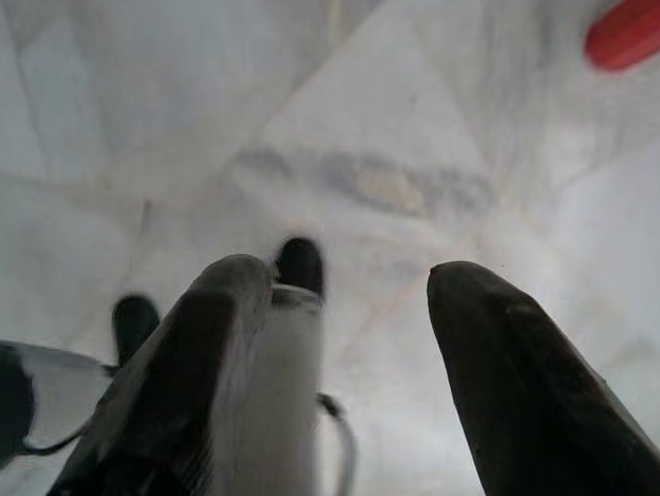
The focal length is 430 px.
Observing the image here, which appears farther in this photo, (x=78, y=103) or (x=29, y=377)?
(x=78, y=103)

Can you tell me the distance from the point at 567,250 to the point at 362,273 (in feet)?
1.015

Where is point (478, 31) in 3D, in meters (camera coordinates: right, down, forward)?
(0.217, -0.316, 0.618)

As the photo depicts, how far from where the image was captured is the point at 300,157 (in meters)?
0.635

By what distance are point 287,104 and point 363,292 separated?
30.1 centimetres

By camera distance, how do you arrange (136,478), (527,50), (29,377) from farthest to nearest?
(527,50), (29,377), (136,478)

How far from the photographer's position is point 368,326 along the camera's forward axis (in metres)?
0.648

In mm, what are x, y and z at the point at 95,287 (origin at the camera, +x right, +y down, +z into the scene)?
(-358, 60, 651)

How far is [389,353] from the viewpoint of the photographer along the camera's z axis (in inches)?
25.62

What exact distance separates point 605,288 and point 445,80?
394 mm

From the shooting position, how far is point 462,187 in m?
0.632

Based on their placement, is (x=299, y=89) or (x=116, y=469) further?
(x=299, y=89)

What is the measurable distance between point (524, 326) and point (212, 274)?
0.186 feet

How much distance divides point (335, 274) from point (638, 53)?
0.506m

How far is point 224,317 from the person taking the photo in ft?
0.235

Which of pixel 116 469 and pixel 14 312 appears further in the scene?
pixel 14 312

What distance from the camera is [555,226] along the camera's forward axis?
24.98 inches

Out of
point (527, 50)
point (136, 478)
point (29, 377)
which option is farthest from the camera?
point (527, 50)

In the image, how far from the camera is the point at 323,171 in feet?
2.084

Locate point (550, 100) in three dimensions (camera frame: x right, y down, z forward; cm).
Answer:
(32.5, -21.6, 62.3)

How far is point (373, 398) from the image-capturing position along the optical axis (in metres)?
0.656

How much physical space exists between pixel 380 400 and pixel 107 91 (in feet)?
2.039

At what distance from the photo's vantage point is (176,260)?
64.8 centimetres
